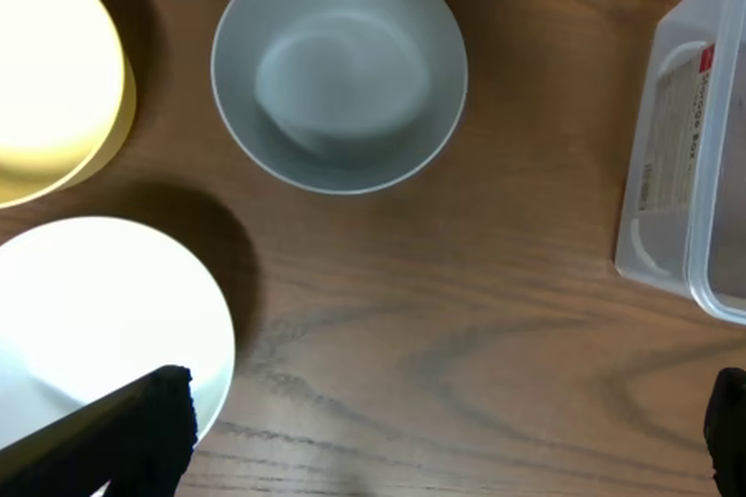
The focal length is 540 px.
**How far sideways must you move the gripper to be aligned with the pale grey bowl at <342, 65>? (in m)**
0.055 m to the left

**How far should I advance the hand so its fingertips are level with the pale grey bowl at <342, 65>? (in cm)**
23.2 cm

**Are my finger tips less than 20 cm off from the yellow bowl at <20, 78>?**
No

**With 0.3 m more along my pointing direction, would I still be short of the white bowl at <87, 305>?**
No

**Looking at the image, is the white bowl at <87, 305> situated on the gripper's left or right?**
Left

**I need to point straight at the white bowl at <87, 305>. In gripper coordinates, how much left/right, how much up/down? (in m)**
0.180 m to the left, then 0.092 m down

